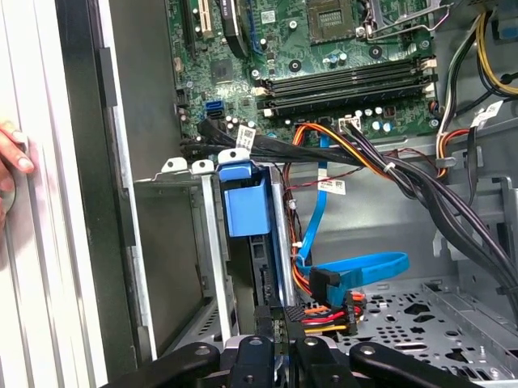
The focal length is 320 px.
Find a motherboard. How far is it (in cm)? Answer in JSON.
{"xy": [270, 65], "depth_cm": 31.2}
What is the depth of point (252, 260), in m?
0.182
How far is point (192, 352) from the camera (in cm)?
10.4
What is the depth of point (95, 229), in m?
0.170
